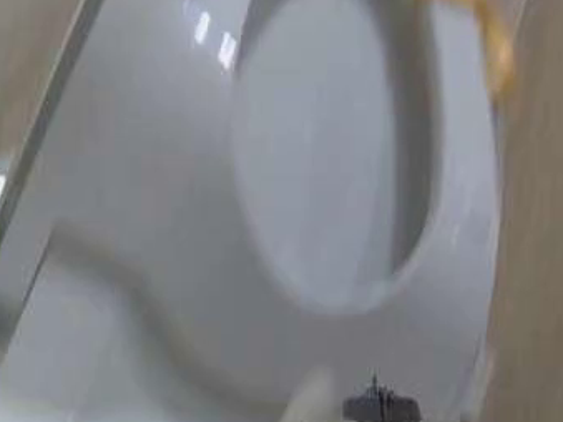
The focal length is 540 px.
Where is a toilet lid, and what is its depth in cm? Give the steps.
Position in the image: (263, 135)
Opposite edges: (73, 33), (497, 187)
Size in the image = sqrt((497 - 73)^2 + (187 - 33)^2) = 451 px
Physical size ≈ 36.7 cm
Depth = focal length * physical size / size in the image = 540 * 36.7 / 451 = 43.9 cm
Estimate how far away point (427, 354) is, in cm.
44.8
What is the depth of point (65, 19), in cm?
59.8
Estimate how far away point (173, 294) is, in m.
0.371
